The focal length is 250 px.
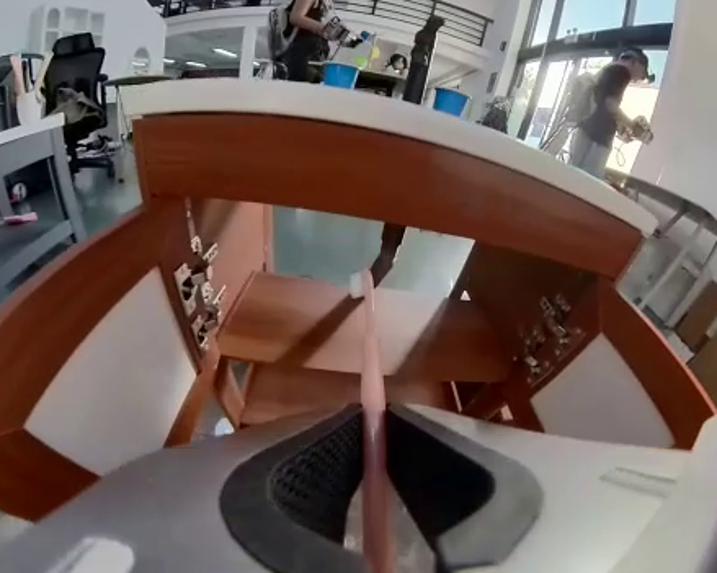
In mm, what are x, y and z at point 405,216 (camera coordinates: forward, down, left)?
(202, -60, -40)

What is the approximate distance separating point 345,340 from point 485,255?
401 millimetres

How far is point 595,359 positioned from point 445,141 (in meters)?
0.33

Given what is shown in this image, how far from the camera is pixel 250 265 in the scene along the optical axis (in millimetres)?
505

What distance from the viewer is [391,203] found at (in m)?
0.20

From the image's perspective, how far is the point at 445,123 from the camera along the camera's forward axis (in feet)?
0.53

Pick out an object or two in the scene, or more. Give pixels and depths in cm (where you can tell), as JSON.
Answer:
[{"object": "wooden cabinet", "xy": [397, 191], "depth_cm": 19.1}, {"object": "white sink counter", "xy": [348, 108], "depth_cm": 15.7}, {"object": "toothbrush", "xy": [368, 363]}]

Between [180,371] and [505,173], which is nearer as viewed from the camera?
[505,173]

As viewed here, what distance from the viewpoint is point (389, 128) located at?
164mm

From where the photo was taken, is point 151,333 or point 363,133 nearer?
point 363,133

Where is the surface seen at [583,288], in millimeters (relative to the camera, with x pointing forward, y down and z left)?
(270, 2, -317)

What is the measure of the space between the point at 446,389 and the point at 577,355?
430 millimetres

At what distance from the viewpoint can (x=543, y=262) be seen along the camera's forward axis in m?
0.37

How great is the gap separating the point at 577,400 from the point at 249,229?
0.62 meters

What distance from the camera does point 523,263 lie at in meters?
0.42

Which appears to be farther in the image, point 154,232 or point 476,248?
point 476,248

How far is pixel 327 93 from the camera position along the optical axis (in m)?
0.15

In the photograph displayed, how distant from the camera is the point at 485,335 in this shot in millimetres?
474
